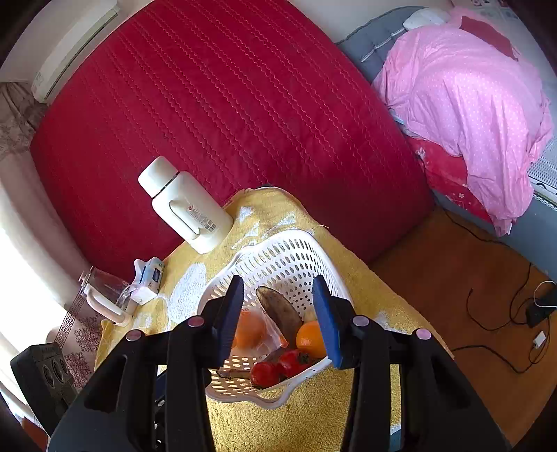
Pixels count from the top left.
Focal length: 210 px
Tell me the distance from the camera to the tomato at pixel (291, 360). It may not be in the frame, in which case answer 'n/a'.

6.1 in

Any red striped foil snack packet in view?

Nope

